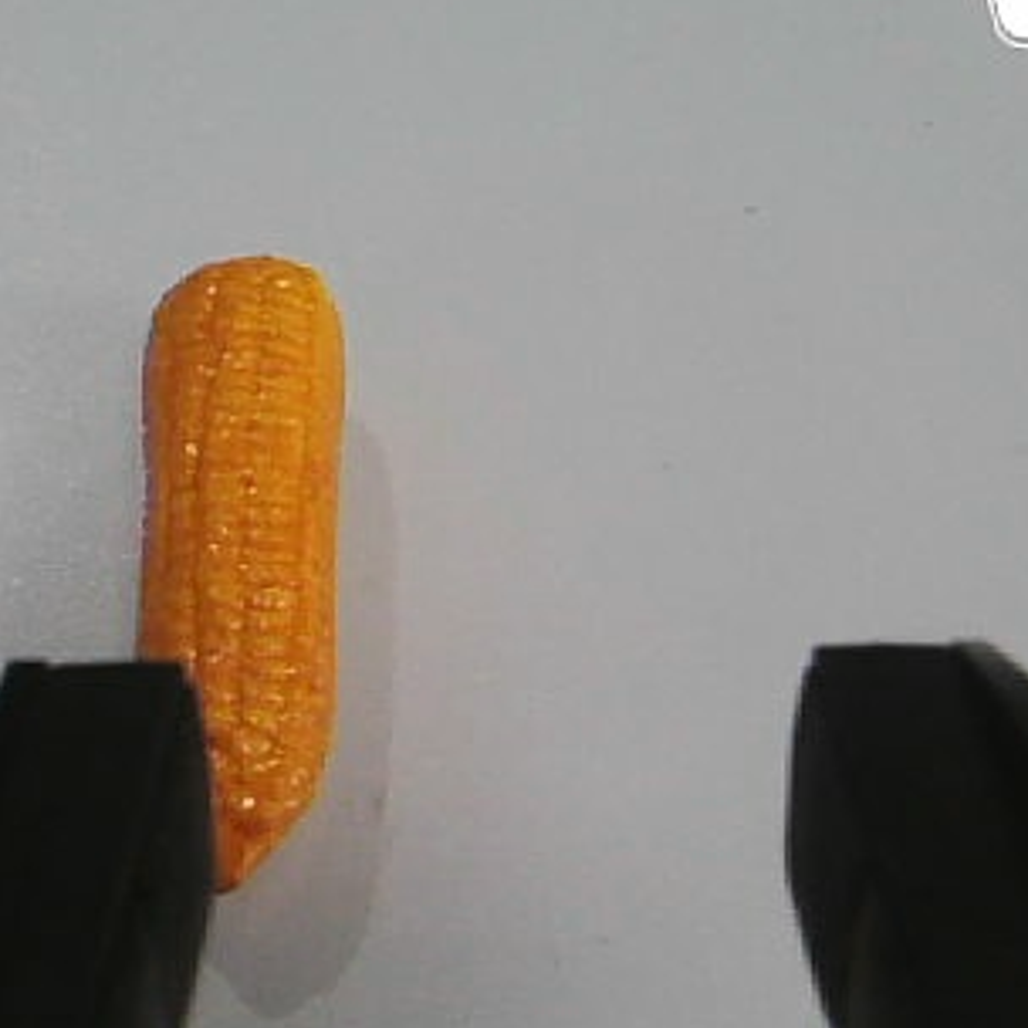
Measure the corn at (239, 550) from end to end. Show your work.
Real span ≈ 13.1 cm
Edges: (230, 887), (248, 259)
Span in pixels = √((248 − 230)² + (887 − 259)²) = 628 px
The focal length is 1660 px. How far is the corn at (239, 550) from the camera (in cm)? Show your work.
Distance from the camera = focal length × real span ÷ span in pixels = 1660 × 13.1 ÷ 628 = 34.6 cm
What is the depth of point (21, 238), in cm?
41.9
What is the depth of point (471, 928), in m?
0.328
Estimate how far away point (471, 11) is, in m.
0.476
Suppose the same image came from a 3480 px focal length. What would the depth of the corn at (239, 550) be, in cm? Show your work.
Distance from the camera = focal length × real span ÷ span in pixels = 3480 × 13.1 ÷ 628 = 72.6 cm
